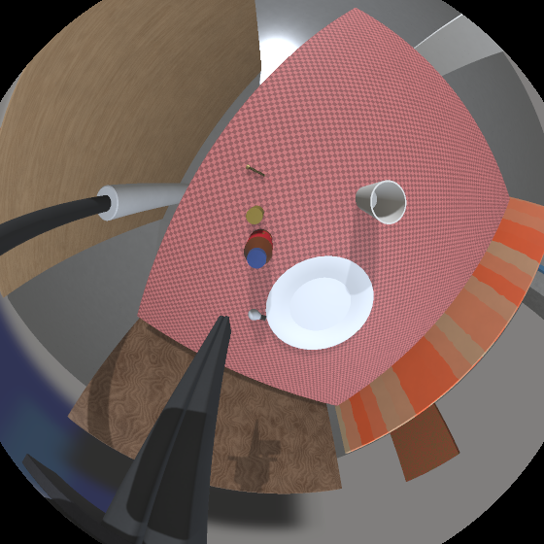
Question: distance camera the cylinder at x=255, y=215
A rough figure will do.
Answer: I'd estimate 13 in.

Question: distance camera the plate at x=320, y=302
A rough figure will do.
Answer: I'd estimate 18 in.

Question: distance camera the bulb at x=255, y=315
A rough figure will do.
Answer: I'd estimate 18 in.

